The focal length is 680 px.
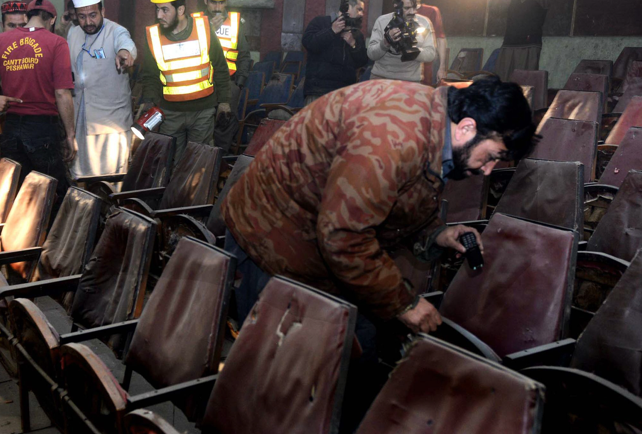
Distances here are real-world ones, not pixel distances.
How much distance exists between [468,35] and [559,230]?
30.0ft

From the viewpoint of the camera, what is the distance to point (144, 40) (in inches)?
366

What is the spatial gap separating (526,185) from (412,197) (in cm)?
170

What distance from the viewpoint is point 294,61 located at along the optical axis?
9810 millimetres

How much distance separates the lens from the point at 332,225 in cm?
167

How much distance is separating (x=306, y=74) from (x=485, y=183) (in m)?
1.90

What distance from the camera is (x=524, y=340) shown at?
2.24 m

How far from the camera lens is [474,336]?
83.6 inches

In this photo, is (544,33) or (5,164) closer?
(5,164)

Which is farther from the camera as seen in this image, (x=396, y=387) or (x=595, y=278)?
(x=595, y=278)

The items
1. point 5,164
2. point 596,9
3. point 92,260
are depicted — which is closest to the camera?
point 92,260

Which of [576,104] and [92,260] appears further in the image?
[576,104]

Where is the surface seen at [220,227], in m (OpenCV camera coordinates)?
(-0.51, 0.05, 3.38)

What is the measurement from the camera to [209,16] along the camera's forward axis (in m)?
6.59

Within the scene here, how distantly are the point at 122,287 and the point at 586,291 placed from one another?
5.95ft

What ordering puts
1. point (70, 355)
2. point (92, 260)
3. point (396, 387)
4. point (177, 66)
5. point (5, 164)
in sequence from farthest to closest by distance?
point (177, 66)
point (5, 164)
point (92, 260)
point (70, 355)
point (396, 387)

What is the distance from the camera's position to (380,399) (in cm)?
154

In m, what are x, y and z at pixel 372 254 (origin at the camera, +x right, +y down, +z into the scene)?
(0.13, 0.09, 1.74)

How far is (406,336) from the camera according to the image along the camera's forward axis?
2091mm

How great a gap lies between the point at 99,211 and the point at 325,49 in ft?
9.16

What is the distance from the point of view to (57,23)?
29.5 ft

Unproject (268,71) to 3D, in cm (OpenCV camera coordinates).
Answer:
(-75, -205, 957)

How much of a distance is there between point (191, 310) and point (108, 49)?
9.68ft
